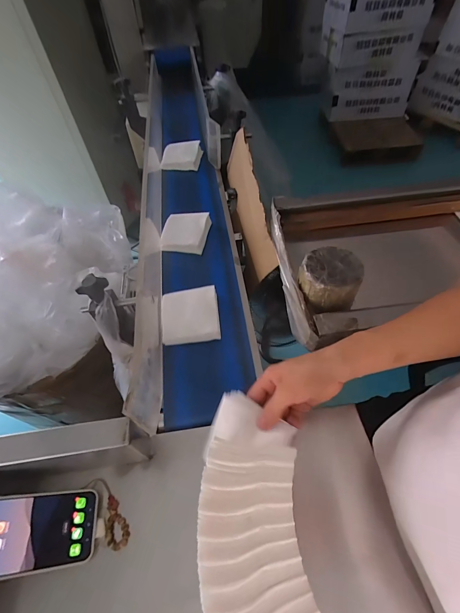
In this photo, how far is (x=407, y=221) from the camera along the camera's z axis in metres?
0.63

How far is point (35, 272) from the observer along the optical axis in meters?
0.71

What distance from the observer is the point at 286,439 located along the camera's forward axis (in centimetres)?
36.6

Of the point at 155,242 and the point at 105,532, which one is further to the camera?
the point at 155,242

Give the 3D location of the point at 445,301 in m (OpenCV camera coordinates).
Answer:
(0.253, -0.005, 0.361)

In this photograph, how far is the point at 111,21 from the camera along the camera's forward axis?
4.171 feet

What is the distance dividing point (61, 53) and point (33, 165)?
50.3cm

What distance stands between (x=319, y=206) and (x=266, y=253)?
0.14 metres

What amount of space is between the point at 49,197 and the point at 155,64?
0.91 m

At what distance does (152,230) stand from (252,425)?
46.3 cm

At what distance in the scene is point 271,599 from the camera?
269 millimetres

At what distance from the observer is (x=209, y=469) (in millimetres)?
332

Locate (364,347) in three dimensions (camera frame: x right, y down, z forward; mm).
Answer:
(159, 48, 362)

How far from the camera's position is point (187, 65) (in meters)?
1.07

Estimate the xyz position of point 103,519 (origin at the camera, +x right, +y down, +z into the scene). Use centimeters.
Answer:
(-15.8, 26.7, 38.4)

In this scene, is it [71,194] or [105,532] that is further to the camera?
[71,194]

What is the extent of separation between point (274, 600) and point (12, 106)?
178.7cm

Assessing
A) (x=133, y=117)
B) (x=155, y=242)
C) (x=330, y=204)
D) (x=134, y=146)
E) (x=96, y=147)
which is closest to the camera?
(x=330, y=204)

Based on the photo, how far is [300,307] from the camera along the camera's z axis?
0.46 m

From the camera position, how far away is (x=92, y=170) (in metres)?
1.54

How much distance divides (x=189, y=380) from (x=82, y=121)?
147.1 cm

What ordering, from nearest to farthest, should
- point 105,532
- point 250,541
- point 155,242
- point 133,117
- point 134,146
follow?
point 250,541 → point 105,532 → point 155,242 → point 133,117 → point 134,146

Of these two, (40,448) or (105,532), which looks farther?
(105,532)
